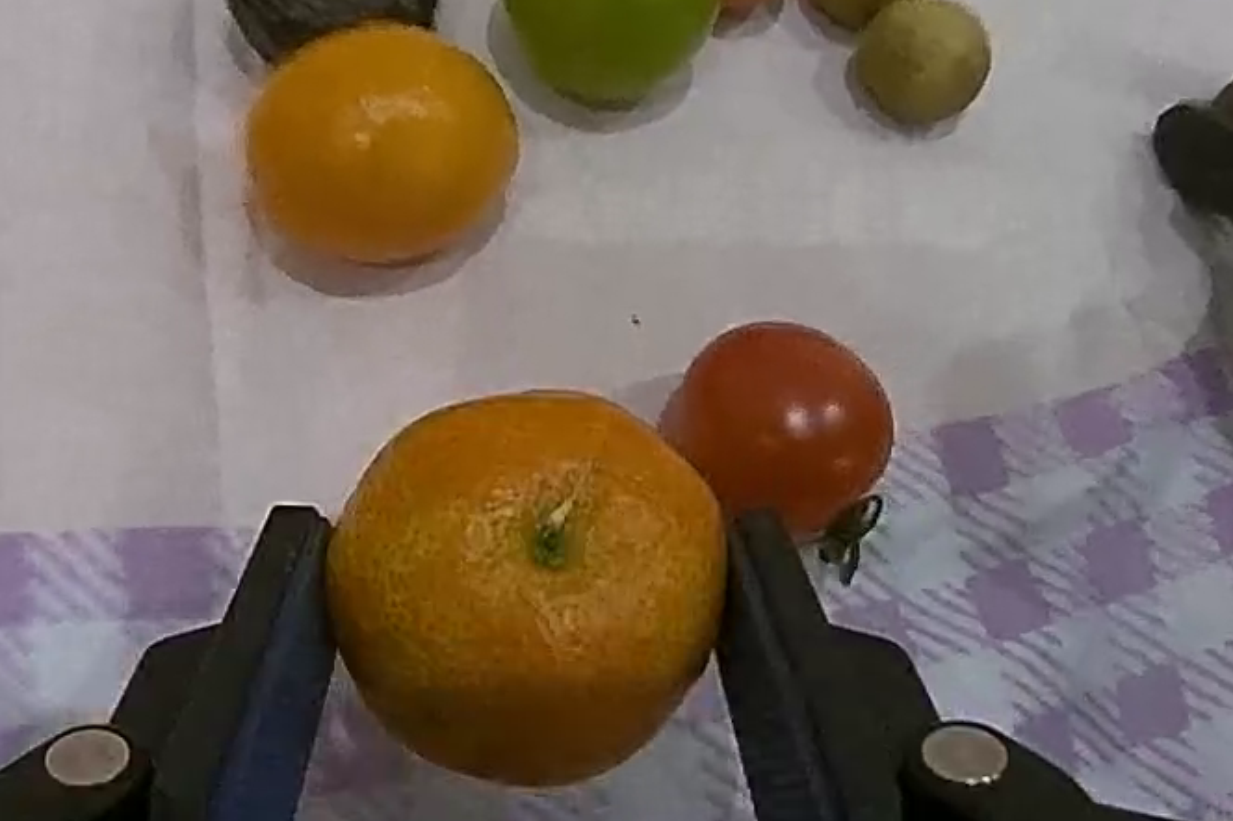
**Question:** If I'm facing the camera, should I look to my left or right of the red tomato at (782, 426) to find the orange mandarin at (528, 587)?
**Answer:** Right

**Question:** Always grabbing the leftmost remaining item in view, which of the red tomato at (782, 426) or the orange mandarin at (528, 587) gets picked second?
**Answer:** The red tomato

